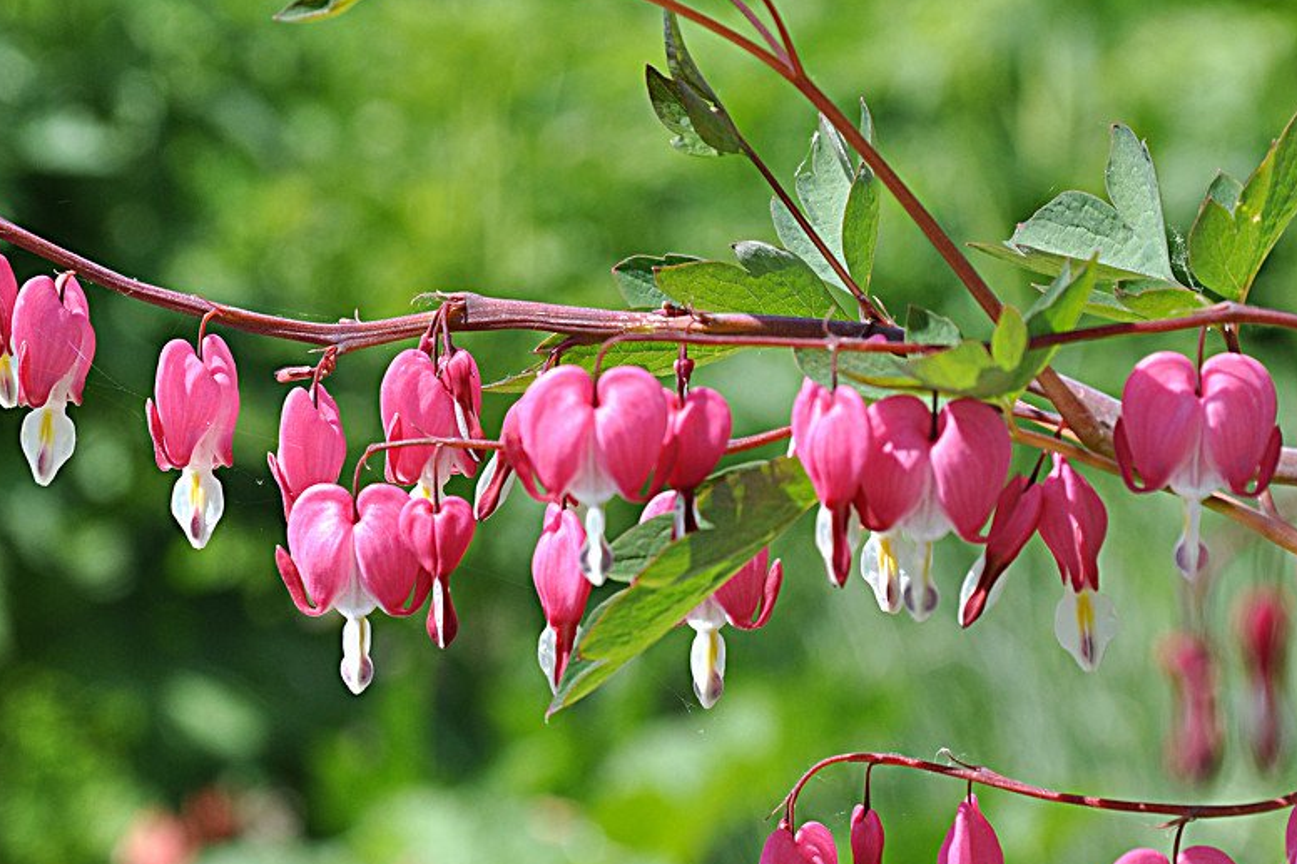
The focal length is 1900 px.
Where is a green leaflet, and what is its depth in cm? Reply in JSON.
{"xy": [687, 569], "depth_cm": 20.3}
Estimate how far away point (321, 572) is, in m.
0.229
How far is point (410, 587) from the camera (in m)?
0.232
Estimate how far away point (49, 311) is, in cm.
23.0
